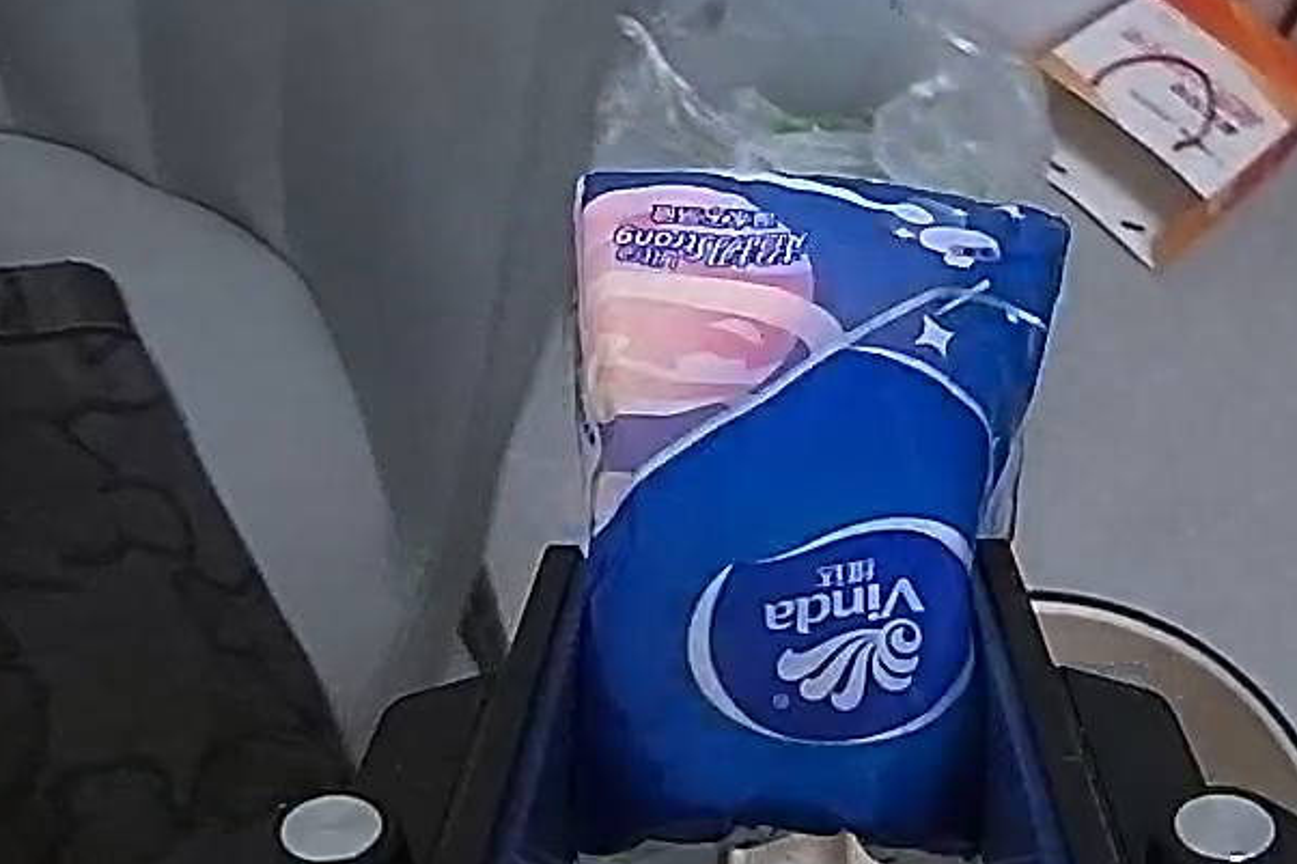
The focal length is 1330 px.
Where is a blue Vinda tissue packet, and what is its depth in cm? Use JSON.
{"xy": [811, 371], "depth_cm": 11.8}
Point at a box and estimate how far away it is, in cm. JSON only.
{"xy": [1181, 100], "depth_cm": 115.9}
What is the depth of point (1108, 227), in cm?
119.0
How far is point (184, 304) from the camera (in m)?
0.493
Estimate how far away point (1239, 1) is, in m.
1.288
